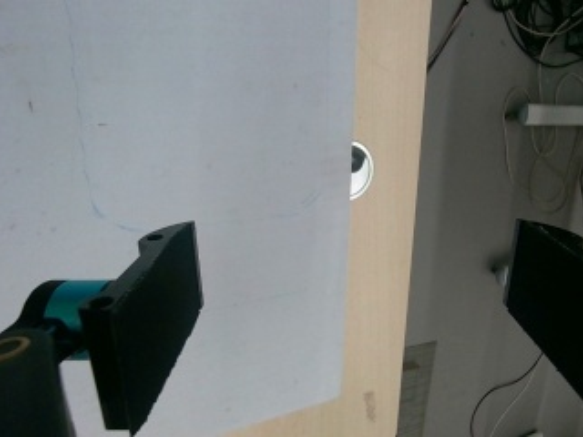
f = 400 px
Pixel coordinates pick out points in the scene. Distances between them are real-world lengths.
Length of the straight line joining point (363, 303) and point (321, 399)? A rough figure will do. Looks like 11 cm.
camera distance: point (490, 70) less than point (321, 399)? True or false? False
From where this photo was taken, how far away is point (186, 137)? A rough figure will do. I'd say 29 cm.
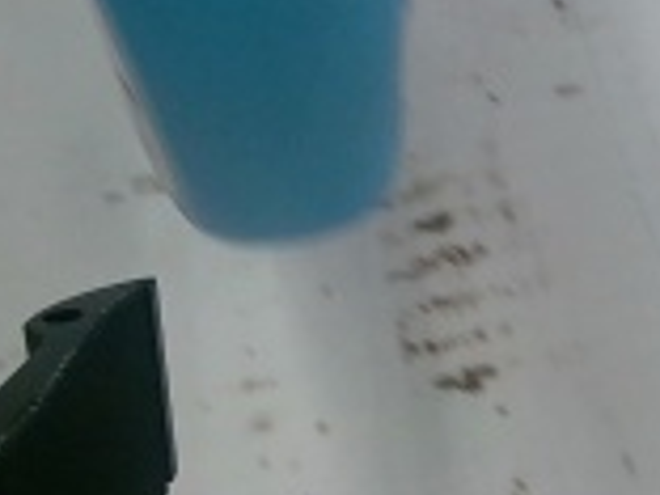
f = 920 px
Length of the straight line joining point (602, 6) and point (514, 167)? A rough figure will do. Looks like 7 cm.
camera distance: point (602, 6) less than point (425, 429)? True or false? False
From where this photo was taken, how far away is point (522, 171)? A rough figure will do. I'd say 26 cm.
